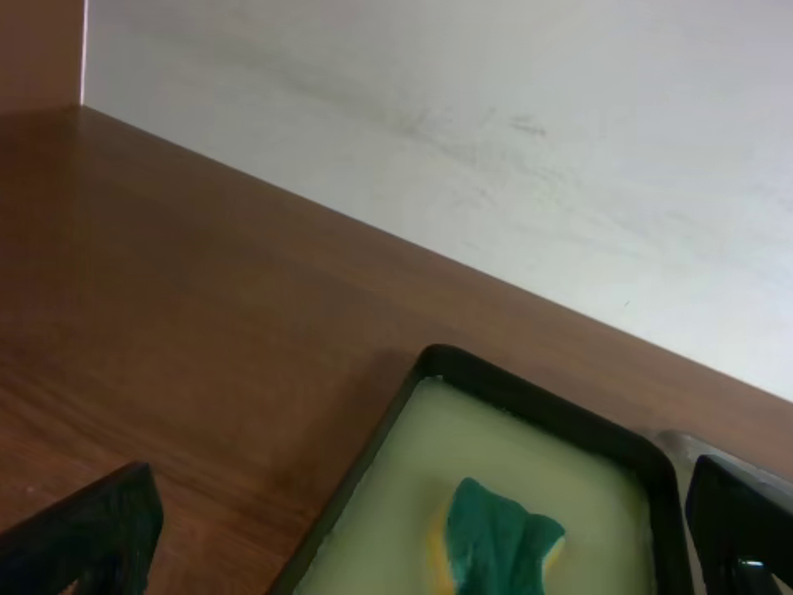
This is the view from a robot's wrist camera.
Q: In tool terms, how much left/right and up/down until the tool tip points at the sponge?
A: Shift 3.6 centimetres to the right and 17.1 centimetres down.
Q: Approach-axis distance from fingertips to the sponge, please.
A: Something like 12.9 centimetres.
